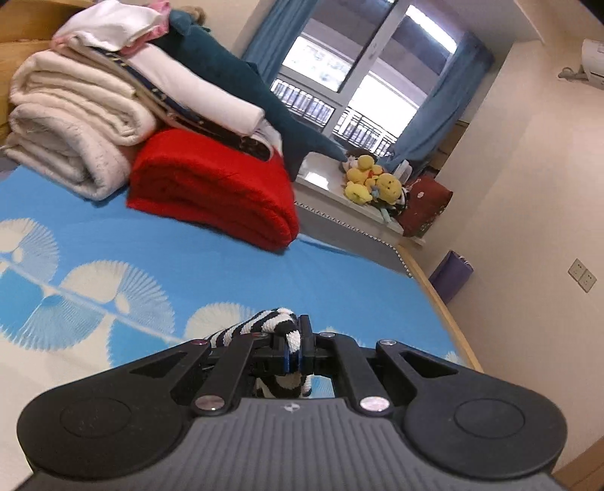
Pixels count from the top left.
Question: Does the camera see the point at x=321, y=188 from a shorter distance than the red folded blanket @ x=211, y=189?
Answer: no

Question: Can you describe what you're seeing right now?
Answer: I see a bedroom with a blue patterned bed, a stack of folded blankets, plush toys by a curtained window, and a black-and-white striped item near my gripper.

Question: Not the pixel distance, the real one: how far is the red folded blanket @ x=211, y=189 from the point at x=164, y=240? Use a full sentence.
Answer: Measured point to point, the red folded blanket @ x=211, y=189 and the point at x=164, y=240 are 20.1cm apart.

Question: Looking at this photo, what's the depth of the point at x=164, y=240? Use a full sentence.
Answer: The point at x=164, y=240 is at a depth of 74.8cm.

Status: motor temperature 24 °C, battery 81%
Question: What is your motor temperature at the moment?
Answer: 24 °C

